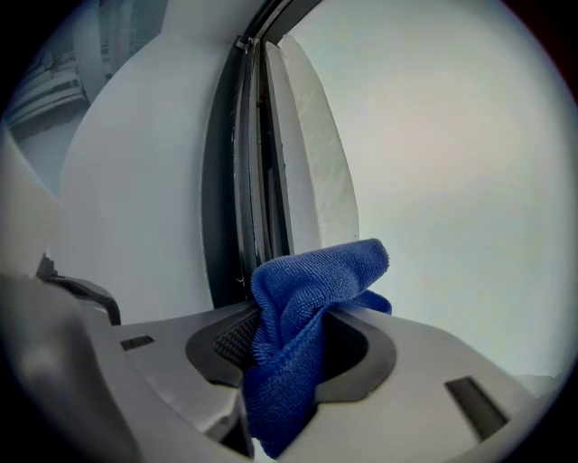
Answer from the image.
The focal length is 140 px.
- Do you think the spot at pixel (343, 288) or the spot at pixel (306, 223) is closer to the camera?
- the spot at pixel (343, 288)
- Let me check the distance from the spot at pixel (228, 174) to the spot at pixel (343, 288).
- 6.6in
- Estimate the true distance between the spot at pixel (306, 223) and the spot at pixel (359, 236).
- 2.6in
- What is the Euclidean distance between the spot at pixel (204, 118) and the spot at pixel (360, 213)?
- 11.6in
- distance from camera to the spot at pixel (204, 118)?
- 7.0in
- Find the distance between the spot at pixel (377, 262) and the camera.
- 3.6in
